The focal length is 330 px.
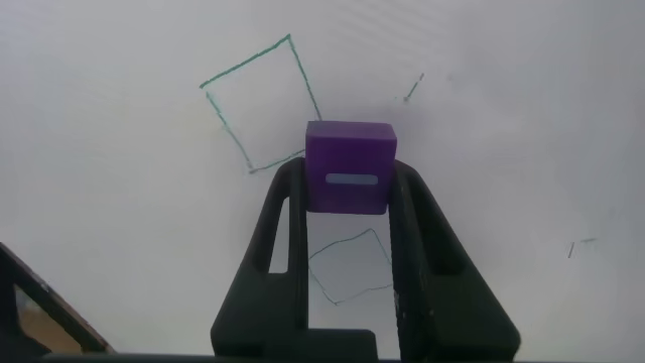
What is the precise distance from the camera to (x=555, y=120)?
0.520 ft

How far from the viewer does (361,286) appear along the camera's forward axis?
0.705 feet

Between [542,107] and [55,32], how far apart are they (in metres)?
0.218

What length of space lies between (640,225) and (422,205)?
7.40 inches

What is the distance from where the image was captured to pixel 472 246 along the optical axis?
19.9cm

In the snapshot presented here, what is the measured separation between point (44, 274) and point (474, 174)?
26.3cm

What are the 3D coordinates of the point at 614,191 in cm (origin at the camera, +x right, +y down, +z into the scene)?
(16.5, 0.3, 18.1)

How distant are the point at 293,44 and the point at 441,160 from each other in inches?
3.65

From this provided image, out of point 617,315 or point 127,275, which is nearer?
point 127,275

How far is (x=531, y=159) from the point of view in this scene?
170 millimetres

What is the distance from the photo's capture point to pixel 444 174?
6.81 inches

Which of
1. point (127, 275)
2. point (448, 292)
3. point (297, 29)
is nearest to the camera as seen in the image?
point (448, 292)

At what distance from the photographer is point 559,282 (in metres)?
0.218

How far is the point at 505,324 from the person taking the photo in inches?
2.55

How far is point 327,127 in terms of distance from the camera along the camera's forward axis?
0.109 metres

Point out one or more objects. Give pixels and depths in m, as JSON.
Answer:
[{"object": "green drawn squares", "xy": [257, 101], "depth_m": 0.150}]

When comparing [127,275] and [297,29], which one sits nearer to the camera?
[297,29]

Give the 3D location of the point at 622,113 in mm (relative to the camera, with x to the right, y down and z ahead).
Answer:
(147, -35, 158)
